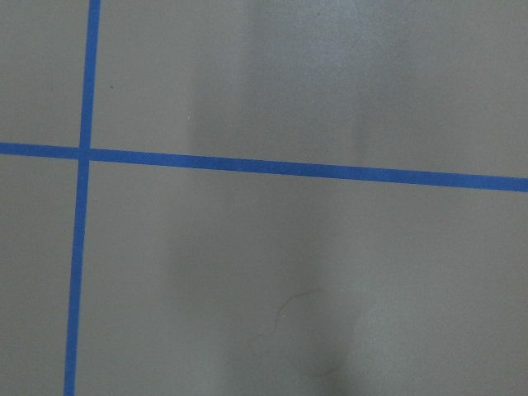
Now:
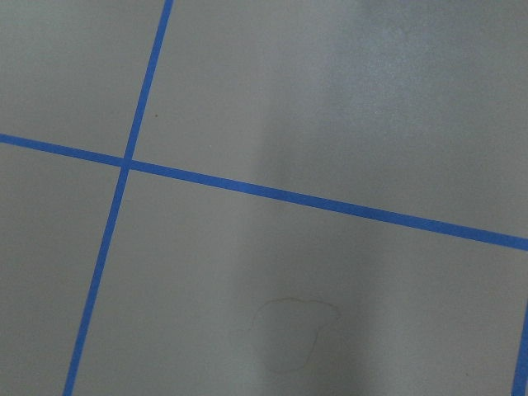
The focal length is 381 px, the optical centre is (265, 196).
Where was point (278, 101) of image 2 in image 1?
[267, 48]
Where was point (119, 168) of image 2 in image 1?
[76, 161]
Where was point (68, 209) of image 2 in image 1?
[21, 221]
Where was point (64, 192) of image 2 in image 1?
[11, 201]
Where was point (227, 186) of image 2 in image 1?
[219, 166]
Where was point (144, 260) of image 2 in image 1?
[131, 270]
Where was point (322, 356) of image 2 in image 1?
[365, 350]
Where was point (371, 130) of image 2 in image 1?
[390, 72]
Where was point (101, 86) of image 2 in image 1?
[31, 57]
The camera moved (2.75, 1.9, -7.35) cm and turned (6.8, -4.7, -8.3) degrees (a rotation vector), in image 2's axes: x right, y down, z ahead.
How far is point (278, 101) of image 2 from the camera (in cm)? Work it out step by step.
Match in image 1: (267, 48)
Lens distortion: small
Without the rotation = (267, 48) rotated by (-6.8, 4.7, 8.3) degrees = (315, 101)
Shift in x = 315 - 278 = 37 px
Pixels from centre = 315 - 265 = 50 px
Depth = (focal length * move right - pixels from centre * move ahead) / shift = (381 * 2.75 - 50 * (-7.35)) / 37 = (1047.75 - (-367.5)) / 37 = 1415.25 / 37 = 38.2 cm
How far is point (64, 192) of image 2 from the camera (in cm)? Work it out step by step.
Match in image 1: (11, 201)
Lens distortion: small
Without the rotation = (11, 201) rotated by (-6.8, 4.7, 8.3) degrees = (52, 212)
Shift in y = 212 - 192 = 20 px
Pixels from centre = 212 - 196 = 16 px
Depth = (focal length * move down - pixels from centre * move ahead) / shift = (381 * 1.9 - 16 * (-7.35)) / 20 = (723.9 - (-117.6)) / 20 = 841.5 / 20 = 42.1 cm
